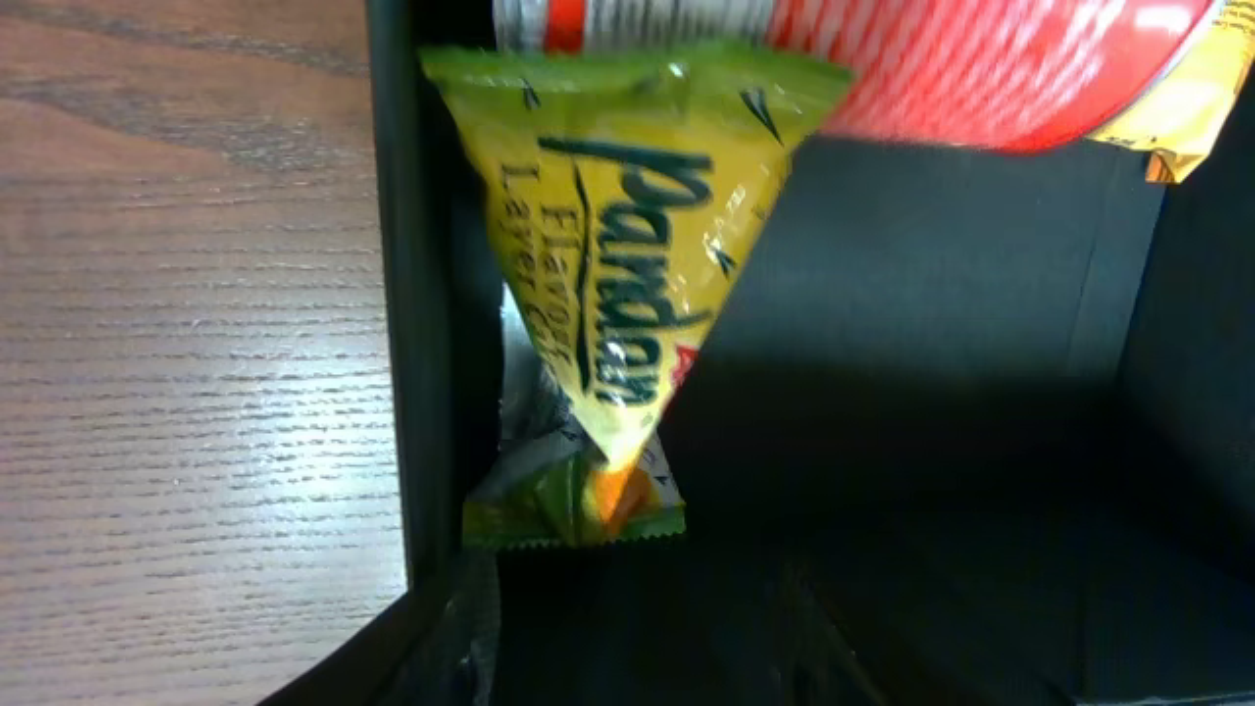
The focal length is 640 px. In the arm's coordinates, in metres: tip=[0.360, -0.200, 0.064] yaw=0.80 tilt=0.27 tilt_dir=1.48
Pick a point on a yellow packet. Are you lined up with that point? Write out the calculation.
Yellow packet: pixel (1169, 126)
Going straight down, the gripper lands at: (590, 475)
Error right in the image ≈ 0.136 m
Error up in the image ≈ 0.071 m
Image right, in the arm's axes = (cos(yaw), sin(yaw)) = (cos(0.80), sin(0.80)) = (0.697, 0.717)
Image up, in the arm's axes = (-sin(yaw), cos(yaw)) = (-0.717, 0.697)
Move = error right * image right + error up * image up = 0.136 * (0.697, 0.717) + 0.071 * (-0.717, 0.697) = (0.044, 0.147) m
New position = tip + move = (0.360, -0.200) + (0.044, 0.147) = (0.404, -0.053) m
Length of the move = sqrt(0.044^2 + 0.147^2) = 0.153 m
Lined up (within 0.02 m)? 0.153 >= 0.02, so no
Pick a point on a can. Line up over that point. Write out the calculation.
Can: pixel (1001, 75)
Going straight down, the gripper lands at: (590, 475)
Error right in the image ≈ 0.060 m
Error up in the image ≈ 0.073 m
Image right, in the arm's axes = (cos(yaw), sin(yaw)) = (cos(0.80), sin(0.80)) = (0.697, 0.717)
Image up, in the arm's axes = (-sin(yaw), cos(yaw)) = (-0.717, 0.697)
Move = error right * image right + error up * image up = 0.060 * (0.697, 0.717) + 0.073 * (-0.717, 0.697) = (-0.011, 0.094) m
New position = tip + move = (0.360, -0.200) + (-0.011, 0.094) = (0.349, -0.106) m
Length of the move = sqrt((-0.011)^2 + 0.094^2) = 0.095 m
Lined up to begin with (within 0.02 m)? 0.095 >= 0.02, so no
